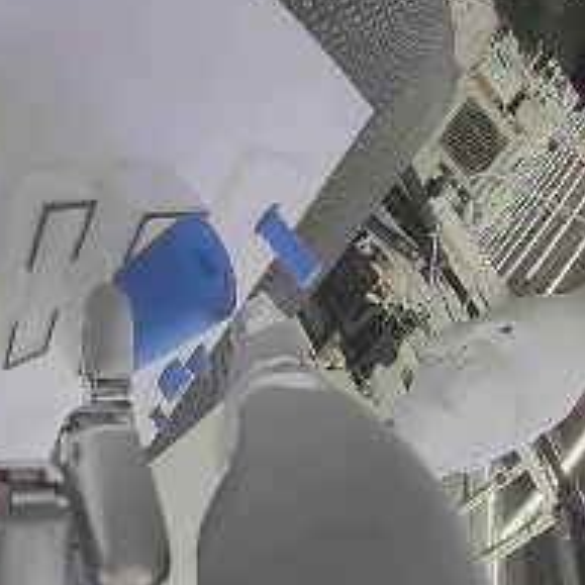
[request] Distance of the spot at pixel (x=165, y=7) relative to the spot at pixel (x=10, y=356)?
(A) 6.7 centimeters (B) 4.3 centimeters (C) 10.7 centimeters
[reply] (C)
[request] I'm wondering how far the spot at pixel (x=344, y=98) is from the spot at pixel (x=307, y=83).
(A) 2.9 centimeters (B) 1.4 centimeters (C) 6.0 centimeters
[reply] (C)
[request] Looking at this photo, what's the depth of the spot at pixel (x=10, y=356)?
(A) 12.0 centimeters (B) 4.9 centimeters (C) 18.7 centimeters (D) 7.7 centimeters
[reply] (A)
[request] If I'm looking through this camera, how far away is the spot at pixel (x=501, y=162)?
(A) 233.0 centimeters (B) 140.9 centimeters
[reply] (A)
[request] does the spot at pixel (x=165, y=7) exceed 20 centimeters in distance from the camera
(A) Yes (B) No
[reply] (B)
